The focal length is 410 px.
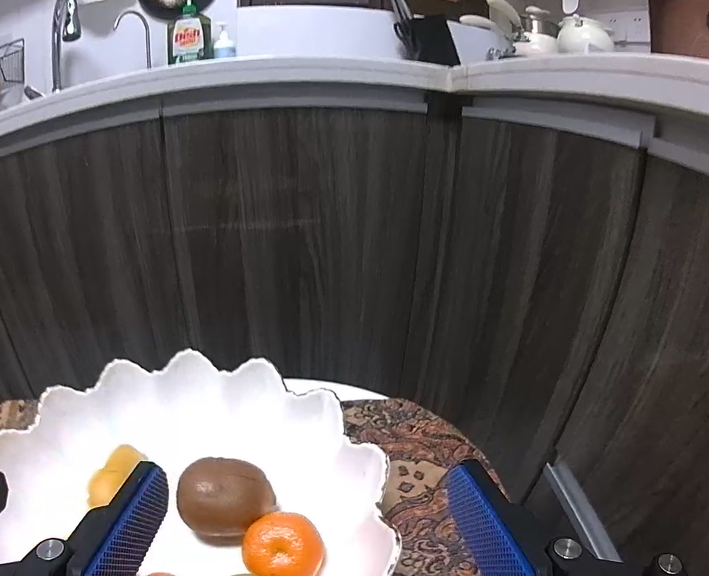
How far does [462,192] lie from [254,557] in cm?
55.4

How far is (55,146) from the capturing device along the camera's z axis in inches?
19.24

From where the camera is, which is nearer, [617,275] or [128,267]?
[617,275]

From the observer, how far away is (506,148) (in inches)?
18.14

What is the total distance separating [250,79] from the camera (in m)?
0.509

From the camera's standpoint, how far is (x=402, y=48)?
1020 mm

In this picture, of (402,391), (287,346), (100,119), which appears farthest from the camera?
(402,391)

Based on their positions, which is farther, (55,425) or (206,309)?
(206,309)

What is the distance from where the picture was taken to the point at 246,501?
205mm

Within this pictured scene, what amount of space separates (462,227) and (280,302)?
12.68 inches

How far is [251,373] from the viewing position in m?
0.298

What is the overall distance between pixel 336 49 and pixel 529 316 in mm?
921

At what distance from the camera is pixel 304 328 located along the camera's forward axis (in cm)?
70.9

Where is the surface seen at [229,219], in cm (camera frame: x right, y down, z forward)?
(-19.1, -11.0, 60.8)

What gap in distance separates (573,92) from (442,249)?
402mm

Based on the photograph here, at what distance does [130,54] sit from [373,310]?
37.21 inches

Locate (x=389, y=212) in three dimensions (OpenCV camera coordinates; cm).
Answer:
(5.7, -12.3, 65.1)

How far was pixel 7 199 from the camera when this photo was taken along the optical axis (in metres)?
0.495

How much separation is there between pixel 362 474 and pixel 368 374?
0.555 meters

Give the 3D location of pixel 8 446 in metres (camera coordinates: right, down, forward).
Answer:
(-0.250, 0.105, 0.197)

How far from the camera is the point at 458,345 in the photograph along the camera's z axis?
25.01 inches

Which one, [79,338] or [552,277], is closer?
[552,277]

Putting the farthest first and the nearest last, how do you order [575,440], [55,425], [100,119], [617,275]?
1. [100,119]
2. [575,440]
3. [617,275]
4. [55,425]
